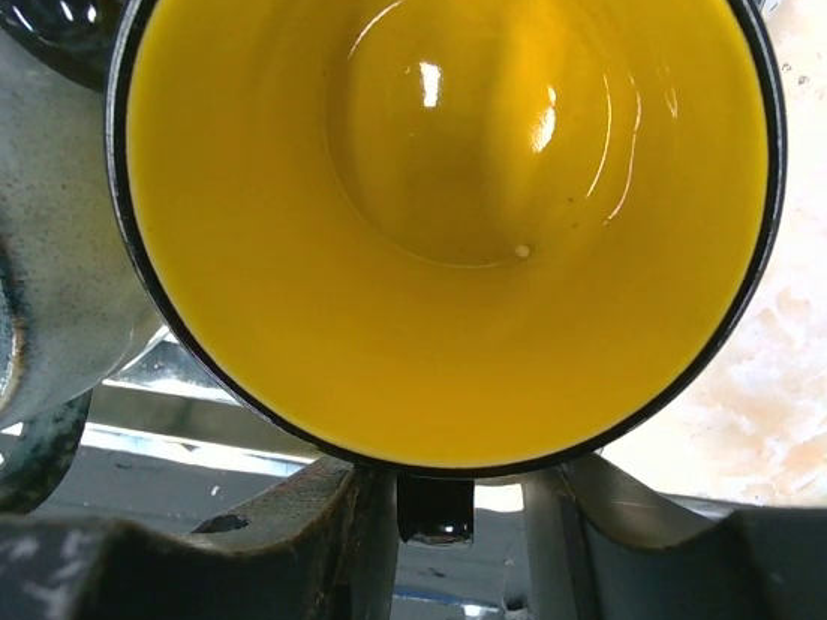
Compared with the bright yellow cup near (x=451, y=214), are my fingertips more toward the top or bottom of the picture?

bottom

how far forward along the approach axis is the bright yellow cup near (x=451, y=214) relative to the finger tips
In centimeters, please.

about 2.8 cm

